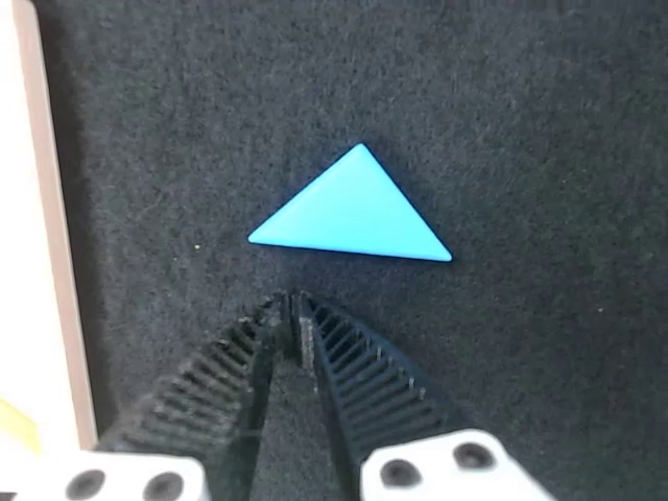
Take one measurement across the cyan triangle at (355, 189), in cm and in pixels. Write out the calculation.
Physical size ≈ 2.5 cm
Opposite edges: (349, 252), (360, 143)
Size in the image = √((360 - 349)² + (252 - 143)²) = 110 px
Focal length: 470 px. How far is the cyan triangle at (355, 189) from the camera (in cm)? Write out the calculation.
Depth = focal length × physical size / size in the image = 470 × 2.5 / 110 = 10.7 cm
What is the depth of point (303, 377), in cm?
12.8
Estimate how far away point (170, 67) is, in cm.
11.0
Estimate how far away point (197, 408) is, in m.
0.09
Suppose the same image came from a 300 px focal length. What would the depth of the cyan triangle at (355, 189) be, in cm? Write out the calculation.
Depth = focal length × physical size / size in the image = 300 × 2.5 / 110 = 6.8 cm
